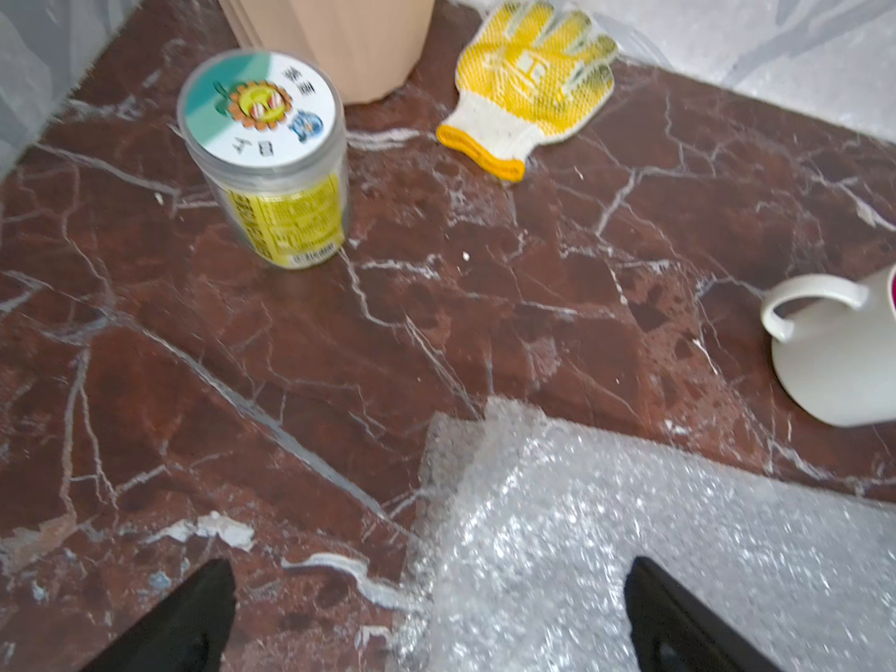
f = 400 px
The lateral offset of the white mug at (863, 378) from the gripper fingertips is 0.27 m right.
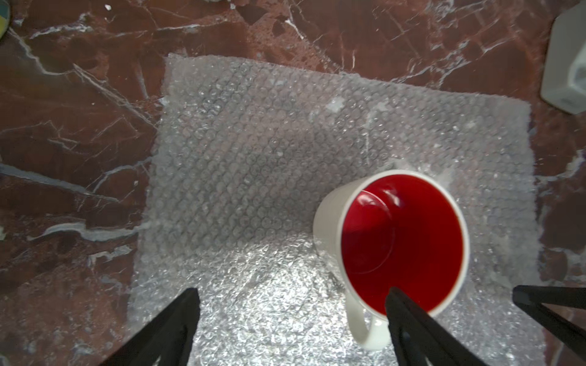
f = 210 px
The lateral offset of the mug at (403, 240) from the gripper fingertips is 0.10 m right.
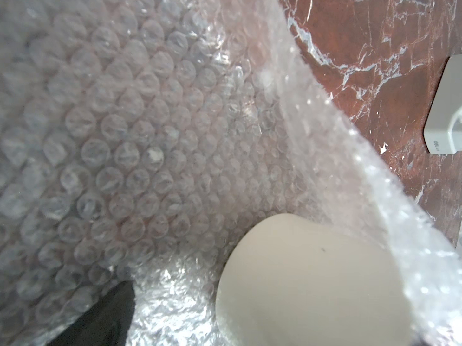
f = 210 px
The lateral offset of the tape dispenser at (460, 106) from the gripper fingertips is 0.26 m right.
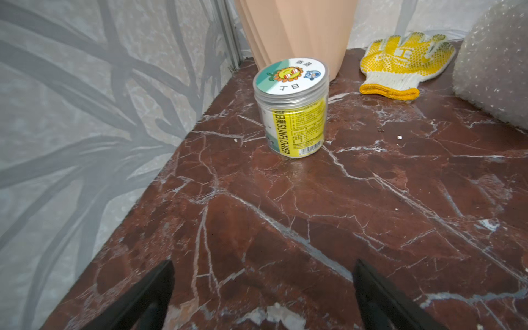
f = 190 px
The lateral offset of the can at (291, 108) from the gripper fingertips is 0.03 m right.
